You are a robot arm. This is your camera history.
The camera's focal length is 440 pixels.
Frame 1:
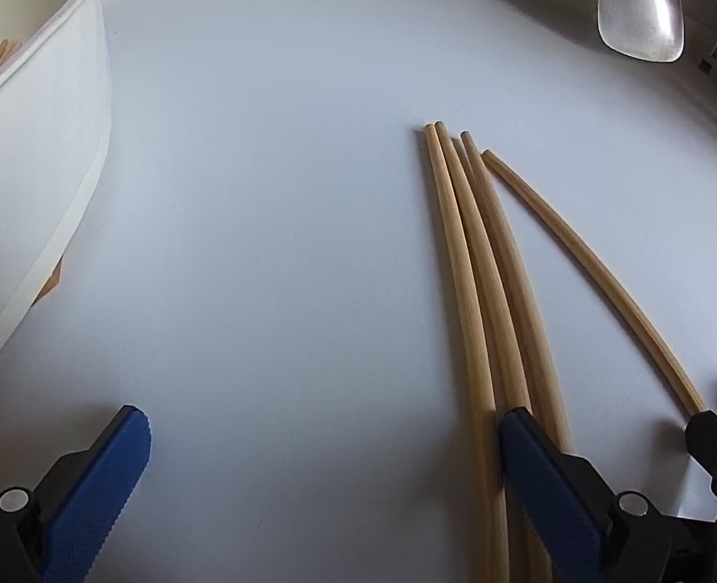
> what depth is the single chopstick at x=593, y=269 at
0.149 m
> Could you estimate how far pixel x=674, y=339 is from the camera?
0.137 m
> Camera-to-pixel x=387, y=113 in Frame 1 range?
0.186 m
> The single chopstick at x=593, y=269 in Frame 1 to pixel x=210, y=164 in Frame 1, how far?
0.155 m
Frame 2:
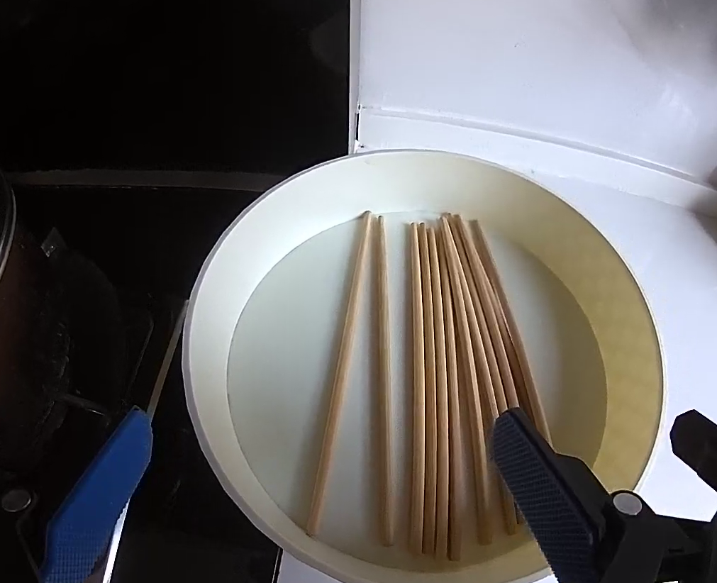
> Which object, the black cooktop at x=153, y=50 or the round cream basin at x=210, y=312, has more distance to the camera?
the black cooktop
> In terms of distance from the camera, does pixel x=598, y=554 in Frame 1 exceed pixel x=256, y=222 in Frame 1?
no
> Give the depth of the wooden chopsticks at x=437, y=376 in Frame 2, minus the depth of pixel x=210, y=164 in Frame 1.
0.099 m
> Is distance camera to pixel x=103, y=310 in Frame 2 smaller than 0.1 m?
no
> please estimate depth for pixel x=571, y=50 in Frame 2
0.326 m
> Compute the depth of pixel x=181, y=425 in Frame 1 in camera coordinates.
0.112 m
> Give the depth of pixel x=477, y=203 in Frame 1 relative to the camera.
0.159 m
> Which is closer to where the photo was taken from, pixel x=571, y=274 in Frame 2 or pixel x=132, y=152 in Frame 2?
pixel x=571, y=274 in Frame 2
